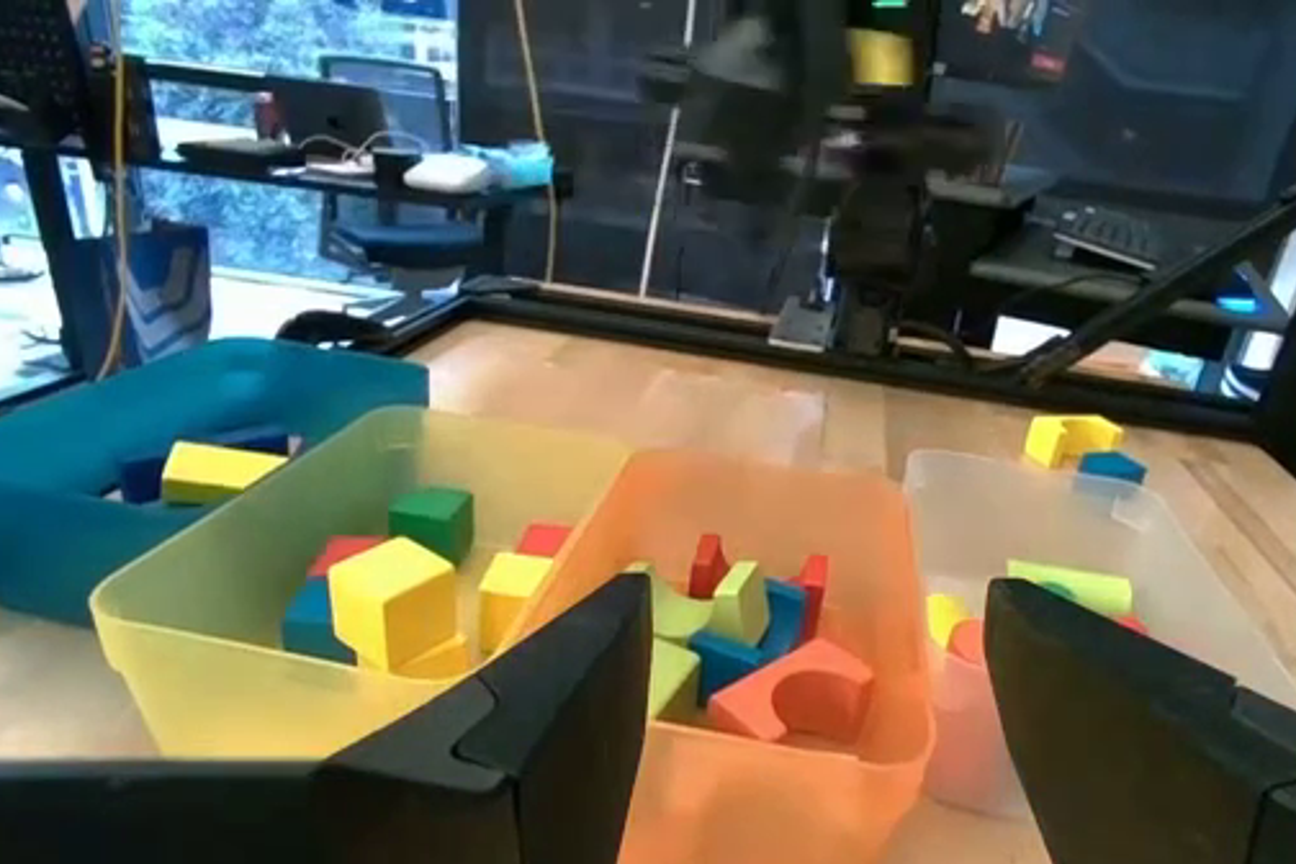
At a 10 centimeters opening, is the block at column 394, row 579 too wide for the gripper fingers?
(A) No
(B) Yes
(A) No
Horizontal direction for moving the yellow bin at column 240, row 698 to the orange bin at column 765, row 821? (left/right)
(A) right
(B) left
(A) right
In the photo, compared with the green cube at column 428, row 515, is the orange bin at column 765, row 821 down or up?
(A) down
(B) up
(A) down
What depth direction, closer to the camera or farther from it, takes the orange bin at column 765, row 821 to the green cube at column 428, row 515?
(A) farther
(B) closer
(A) farther
Left or right: which way does the green cube at column 428, row 515 travel to reach the orange bin at column 765, row 821 in this shot?
(A) left
(B) right
(B) right
